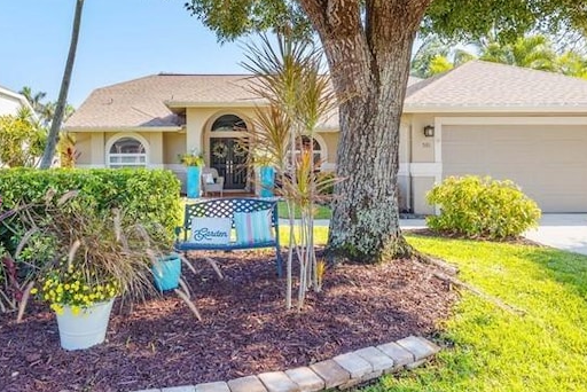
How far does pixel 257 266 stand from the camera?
578 cm

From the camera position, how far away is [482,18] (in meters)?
8.21

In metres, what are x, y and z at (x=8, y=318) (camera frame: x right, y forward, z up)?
(-2.49, 3.78, -1.05)

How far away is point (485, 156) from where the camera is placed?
12.4 m

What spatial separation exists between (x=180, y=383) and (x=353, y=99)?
12.2 ft

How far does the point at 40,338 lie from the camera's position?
11.3 feet

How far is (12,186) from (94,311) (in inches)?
72.3

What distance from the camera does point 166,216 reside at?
17.5ft

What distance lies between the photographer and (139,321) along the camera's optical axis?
388cm

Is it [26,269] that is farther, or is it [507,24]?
[507,24]

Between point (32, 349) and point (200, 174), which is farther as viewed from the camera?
point (200, 174)

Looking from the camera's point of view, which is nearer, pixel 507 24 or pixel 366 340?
pixel 366 340

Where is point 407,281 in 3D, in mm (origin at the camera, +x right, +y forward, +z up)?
(1154, 5211, -882)

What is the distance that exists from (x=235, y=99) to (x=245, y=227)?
10809mm

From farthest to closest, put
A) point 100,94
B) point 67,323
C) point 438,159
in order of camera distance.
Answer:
point 100,94
point 438,159
point 67,323

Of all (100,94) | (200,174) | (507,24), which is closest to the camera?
(507,24)

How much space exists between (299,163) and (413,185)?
8.15 m

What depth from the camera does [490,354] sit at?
151 inches

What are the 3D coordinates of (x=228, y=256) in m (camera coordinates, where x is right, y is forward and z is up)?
(-0.94, 6.35, -0.81)

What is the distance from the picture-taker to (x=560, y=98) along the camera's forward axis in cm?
1206

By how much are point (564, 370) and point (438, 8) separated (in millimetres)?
5954

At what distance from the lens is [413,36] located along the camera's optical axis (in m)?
5.85

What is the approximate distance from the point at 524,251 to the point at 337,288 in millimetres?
4099
